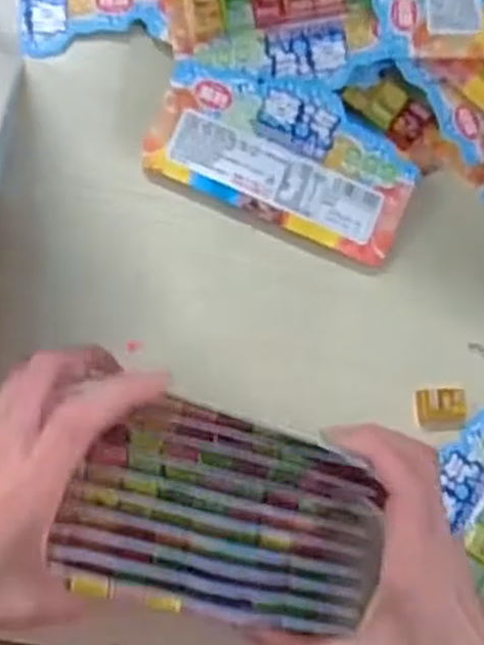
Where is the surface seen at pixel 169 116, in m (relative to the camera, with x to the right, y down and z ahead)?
(-0.040, -0.112, 0.453)

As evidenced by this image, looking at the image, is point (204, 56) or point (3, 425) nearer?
point (3, 425)

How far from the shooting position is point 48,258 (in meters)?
0.423

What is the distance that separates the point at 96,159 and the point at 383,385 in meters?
0.202

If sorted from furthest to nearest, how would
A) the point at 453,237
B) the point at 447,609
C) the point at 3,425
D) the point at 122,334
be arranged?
the point at 453,237 → the point at 122,334 → the point at 447,609 → the point at 3,425

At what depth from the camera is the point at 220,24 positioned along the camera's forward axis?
465 millimetres

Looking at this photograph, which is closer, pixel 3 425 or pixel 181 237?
pixel 3 425

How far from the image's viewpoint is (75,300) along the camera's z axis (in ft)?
1.396

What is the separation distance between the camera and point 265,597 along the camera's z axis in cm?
35.9

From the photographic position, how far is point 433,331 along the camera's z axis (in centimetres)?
47.7

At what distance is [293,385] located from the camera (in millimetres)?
453

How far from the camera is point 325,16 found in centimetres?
47.5

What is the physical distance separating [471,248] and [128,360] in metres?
0.213

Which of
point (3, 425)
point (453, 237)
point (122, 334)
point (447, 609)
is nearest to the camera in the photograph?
point (3, 425)

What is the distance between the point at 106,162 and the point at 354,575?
250 mm

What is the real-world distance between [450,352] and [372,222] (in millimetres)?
86

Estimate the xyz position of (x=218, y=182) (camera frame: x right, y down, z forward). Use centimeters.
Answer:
(-1.4, -7.6, 45.4)

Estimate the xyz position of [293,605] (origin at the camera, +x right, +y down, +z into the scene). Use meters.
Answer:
(0.023, 0.126, 0.358)

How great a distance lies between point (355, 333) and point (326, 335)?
1.7 cm

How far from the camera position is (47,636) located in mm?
394

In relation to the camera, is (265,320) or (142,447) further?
(265,320)

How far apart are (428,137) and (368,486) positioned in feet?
0.748

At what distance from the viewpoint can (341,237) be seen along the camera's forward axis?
464 mm
